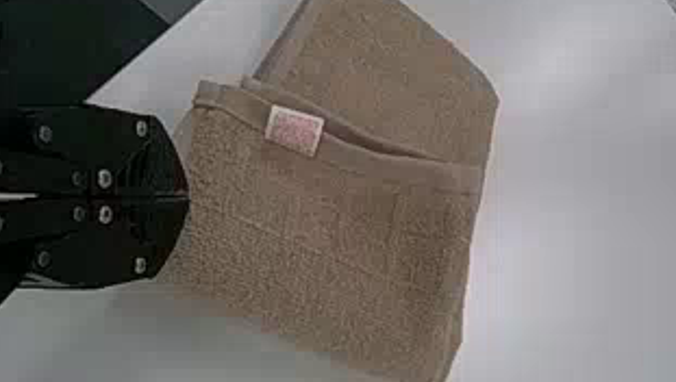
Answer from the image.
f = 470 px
From where this photo was taken, how far away is the spot at pixel [577, 100]? Use inches.
20.1 inches
Which is nearer to the camera, would you say: the spot at pixel [246, 181] or the spot at pixel [420, 126]?
the spot at pixel [246, 181]
Is the spot at pixel [181, 346] out past 21 inches from the camera?
no
